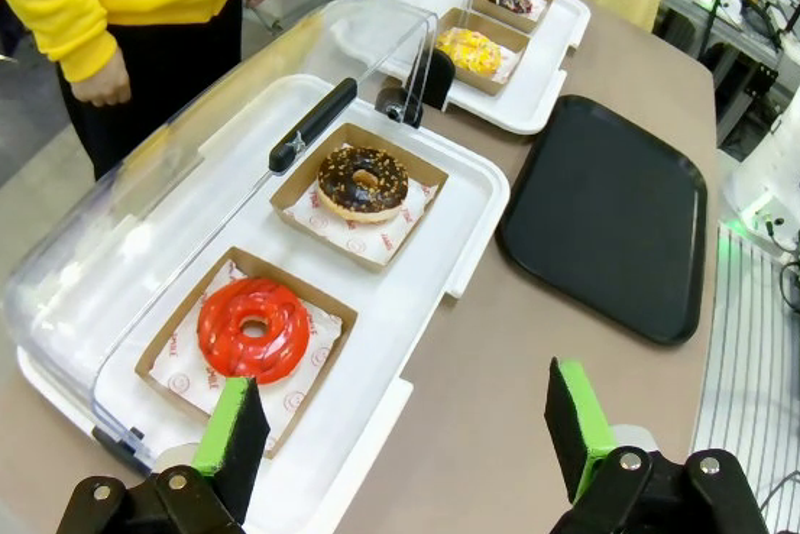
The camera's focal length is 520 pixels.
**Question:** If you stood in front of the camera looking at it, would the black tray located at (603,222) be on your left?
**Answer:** Yes.

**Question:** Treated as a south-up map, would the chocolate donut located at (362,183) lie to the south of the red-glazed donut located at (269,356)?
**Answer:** Yes.

